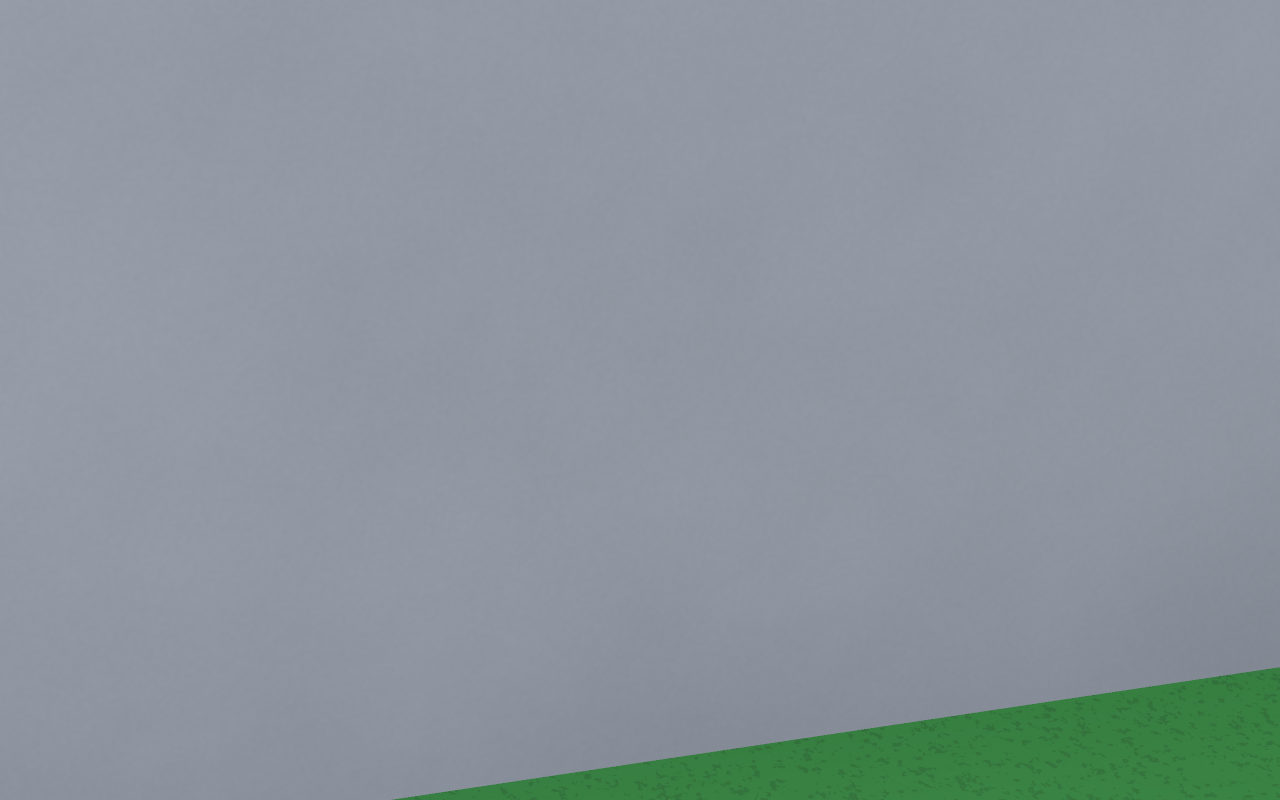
Question: is the camera less than 100 cm away from the point at 1160,646
Options: Yes | No
Answer: Yes

Question: the depth at the point at 1198,182?
Options: 34 cm | 10 cm | 61 cm | 18 cm
Answer: 61 cm

Question: Tell me how far into the scene the point at 261,661 sits, measured from the camera.
Options: 14 cm | 58 cm | 119 cm | 29 cm
Answer: 58 cm

Question: Is the point at 1057,132 less than 40 cm from the camera?
Options: No | Yes
Answer: No

